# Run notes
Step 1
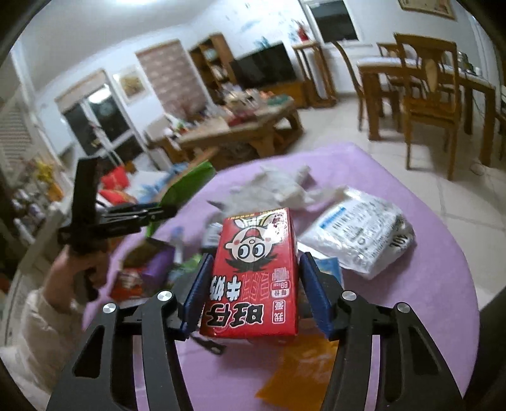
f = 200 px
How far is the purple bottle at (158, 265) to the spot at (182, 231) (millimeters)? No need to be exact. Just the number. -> 132
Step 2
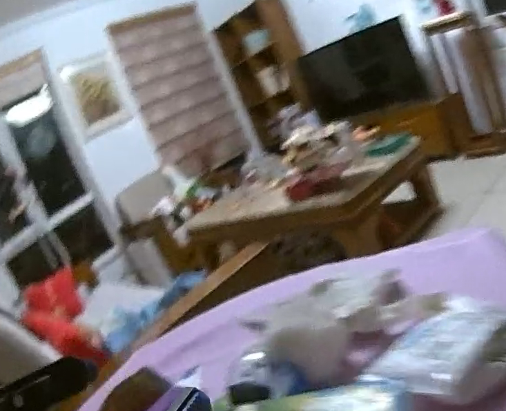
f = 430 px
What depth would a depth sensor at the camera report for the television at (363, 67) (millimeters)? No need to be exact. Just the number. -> 3457
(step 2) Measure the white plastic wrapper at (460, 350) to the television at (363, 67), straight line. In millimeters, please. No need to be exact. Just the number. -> 3556
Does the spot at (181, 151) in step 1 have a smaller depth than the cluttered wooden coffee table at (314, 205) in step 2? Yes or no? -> no
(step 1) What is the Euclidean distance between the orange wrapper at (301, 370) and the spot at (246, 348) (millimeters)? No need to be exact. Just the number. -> 70
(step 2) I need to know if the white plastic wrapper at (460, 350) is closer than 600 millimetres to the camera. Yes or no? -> yes
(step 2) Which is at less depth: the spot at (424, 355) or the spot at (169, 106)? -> spot at (424, 355)
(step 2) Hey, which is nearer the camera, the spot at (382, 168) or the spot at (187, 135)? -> spot at (382, 168)
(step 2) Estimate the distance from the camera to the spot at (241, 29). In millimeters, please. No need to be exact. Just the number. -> 4191
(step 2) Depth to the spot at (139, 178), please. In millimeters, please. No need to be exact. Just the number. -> 3851
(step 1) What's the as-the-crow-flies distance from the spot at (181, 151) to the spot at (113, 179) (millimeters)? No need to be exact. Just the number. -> 1039
